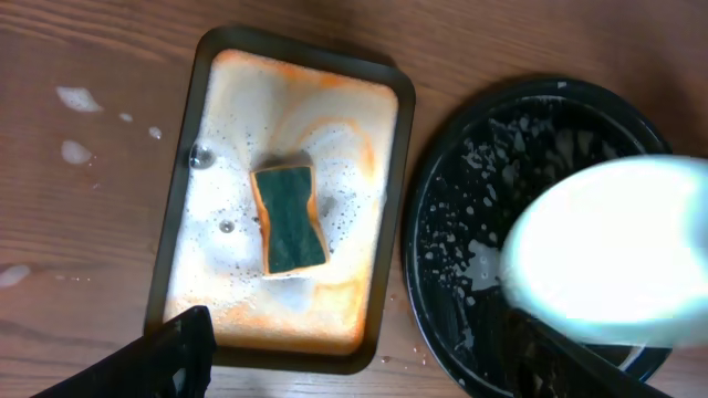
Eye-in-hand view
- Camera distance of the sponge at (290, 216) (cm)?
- 30.3 cm
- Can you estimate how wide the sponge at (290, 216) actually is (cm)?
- 5.0 cm
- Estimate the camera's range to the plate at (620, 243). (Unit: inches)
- 13.0 in
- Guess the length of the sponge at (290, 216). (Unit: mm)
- 102 mm
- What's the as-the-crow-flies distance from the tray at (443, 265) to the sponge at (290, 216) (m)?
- 0.164 m
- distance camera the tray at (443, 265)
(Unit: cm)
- 36.3 cm
